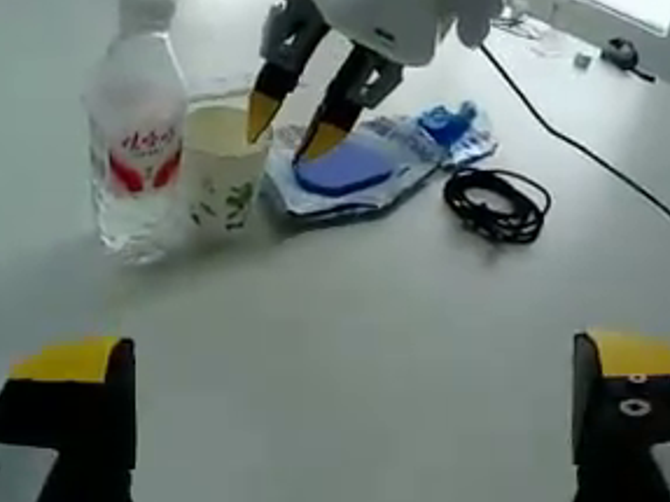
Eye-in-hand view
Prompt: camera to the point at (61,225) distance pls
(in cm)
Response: approx. 32.3 centimeters

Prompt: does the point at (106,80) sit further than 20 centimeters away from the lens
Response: yes

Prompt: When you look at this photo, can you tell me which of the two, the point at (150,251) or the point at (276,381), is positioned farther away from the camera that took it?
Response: the point at (150,251)

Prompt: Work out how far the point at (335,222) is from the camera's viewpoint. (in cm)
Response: approx. 41.0 centimeters

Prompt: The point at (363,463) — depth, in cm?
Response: approx. 25.1 centimeters

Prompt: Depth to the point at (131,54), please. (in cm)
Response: approx. 23.3 centimeters

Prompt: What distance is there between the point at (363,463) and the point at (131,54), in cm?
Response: approx. 25.2 centimeters

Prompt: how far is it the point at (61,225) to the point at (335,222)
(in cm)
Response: approx. 21.9 centimeters

